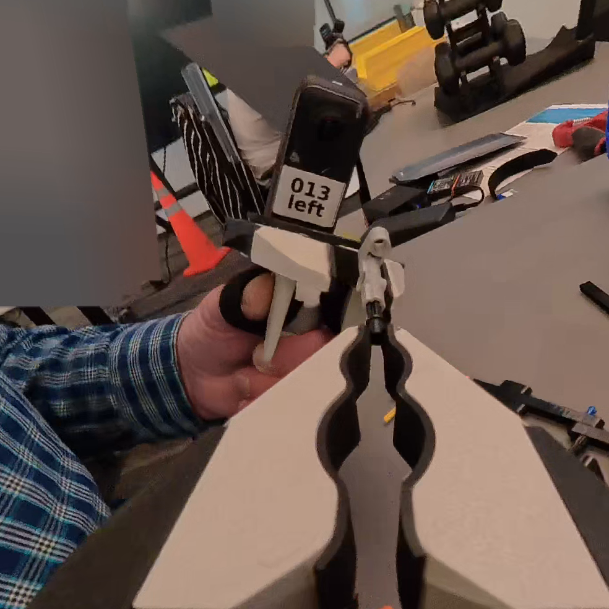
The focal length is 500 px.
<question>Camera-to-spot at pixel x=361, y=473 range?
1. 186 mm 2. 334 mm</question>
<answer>2. 334 mm</answer>
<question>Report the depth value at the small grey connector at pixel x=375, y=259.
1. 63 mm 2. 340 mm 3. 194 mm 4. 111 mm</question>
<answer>3. 194 mm</answer>
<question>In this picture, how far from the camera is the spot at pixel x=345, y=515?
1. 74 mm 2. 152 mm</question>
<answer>1. 74 mm</answer>
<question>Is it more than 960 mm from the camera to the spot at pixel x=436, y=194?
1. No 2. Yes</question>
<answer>1. No</answer>
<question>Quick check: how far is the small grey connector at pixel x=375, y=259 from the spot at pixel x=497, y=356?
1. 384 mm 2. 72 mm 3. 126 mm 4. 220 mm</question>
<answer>4. 220 mm</answer>
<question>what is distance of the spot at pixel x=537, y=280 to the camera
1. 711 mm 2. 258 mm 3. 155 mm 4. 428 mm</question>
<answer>4. 428 mm</answer>
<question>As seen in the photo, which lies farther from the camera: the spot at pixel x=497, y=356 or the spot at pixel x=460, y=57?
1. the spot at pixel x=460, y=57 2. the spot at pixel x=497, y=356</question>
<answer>1. the spot at pixel x=460, y=57</answer>
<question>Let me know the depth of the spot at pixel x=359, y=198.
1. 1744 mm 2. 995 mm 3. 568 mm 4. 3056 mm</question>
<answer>2. 995 mm</answer>
